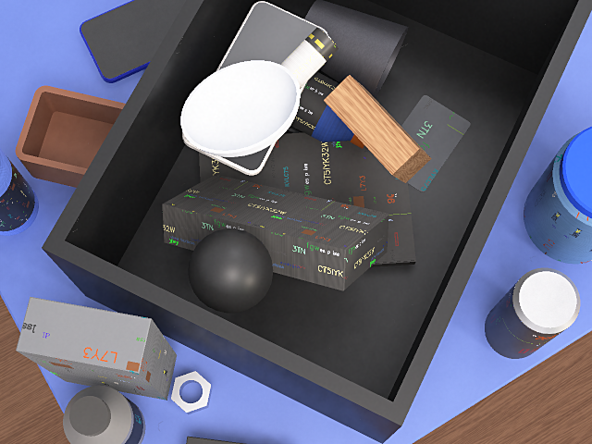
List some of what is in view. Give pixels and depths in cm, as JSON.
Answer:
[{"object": "cup", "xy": [358, 43], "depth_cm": 89.7}, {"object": "block", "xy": [377, 129], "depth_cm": 84.7}]

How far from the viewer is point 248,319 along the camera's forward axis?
3.030 feet

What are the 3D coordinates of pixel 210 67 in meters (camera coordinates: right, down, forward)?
(-0.079, -0.142, 0.936)

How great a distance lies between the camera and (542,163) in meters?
0.970

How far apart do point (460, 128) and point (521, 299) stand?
23.6 centimetres

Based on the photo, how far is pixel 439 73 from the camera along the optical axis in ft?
3.258

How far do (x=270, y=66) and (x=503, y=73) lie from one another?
26.6cm

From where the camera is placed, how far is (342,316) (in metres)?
0.924

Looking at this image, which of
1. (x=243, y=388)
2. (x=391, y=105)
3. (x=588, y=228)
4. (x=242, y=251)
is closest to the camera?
(x=242, y=251)

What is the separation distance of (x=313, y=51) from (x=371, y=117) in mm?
73

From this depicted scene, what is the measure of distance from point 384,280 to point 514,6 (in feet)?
0.893

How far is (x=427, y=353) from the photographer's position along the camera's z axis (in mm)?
747

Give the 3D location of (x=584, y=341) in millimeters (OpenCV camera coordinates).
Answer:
(499, 208, 1762)

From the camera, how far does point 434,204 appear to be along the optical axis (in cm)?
95.5

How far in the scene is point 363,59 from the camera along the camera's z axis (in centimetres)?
89.7

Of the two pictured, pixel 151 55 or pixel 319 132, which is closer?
pixel 319 132

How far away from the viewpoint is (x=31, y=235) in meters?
0.949

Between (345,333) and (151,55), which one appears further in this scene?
(151,55)
